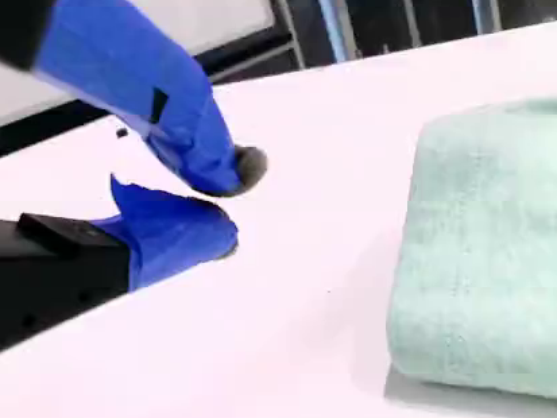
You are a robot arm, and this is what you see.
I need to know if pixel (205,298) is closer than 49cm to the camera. Yep
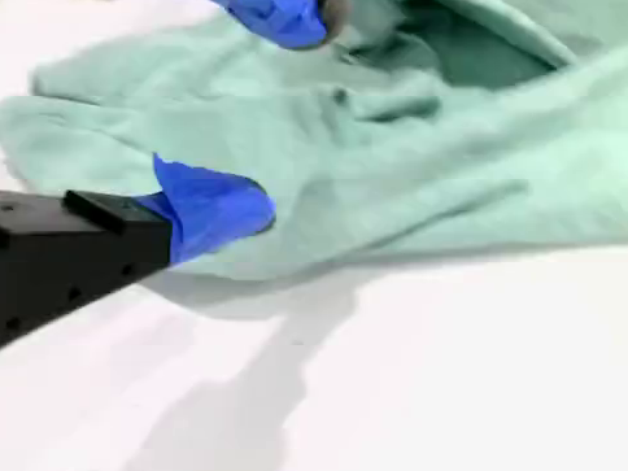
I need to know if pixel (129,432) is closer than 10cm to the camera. Nope
